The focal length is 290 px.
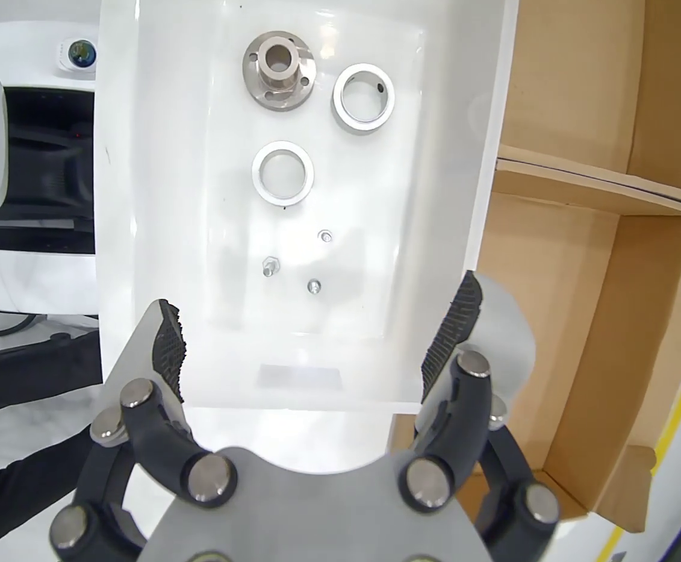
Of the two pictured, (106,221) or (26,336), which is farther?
(26,336)

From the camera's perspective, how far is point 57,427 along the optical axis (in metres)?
0.967

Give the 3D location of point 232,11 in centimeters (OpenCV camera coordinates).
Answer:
(-8.3, -20.8, 20.6)

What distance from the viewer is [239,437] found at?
0.934 feet

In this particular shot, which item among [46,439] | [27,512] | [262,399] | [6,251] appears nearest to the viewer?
[262,399]

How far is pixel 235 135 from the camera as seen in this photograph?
225 millimetres

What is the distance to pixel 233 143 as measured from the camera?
0.741ft

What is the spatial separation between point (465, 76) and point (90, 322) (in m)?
1.119

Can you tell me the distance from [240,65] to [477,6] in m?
0.171

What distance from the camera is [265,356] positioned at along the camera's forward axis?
0.884ft

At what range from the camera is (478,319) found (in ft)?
0.302

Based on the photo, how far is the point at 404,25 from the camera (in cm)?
22.5

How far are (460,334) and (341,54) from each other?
0.239 meters

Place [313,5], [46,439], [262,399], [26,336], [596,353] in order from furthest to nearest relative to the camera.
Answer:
1. [46,439]
2. [26,336]
3. [596,353]
4. [313,5]
5. [262,399]

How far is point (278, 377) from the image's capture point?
0.203 m

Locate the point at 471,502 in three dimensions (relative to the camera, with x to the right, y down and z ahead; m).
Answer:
(0.132, 0.225, 0.288)

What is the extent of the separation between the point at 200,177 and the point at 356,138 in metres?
0.133

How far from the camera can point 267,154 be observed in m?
0.220

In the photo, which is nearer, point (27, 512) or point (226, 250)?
point (226, 250)

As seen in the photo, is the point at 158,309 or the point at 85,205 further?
the point at 85,205

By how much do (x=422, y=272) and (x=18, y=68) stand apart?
0.791 m

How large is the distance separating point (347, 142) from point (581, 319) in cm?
30.7

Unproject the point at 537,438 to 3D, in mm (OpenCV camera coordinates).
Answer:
(229, 184, 335)
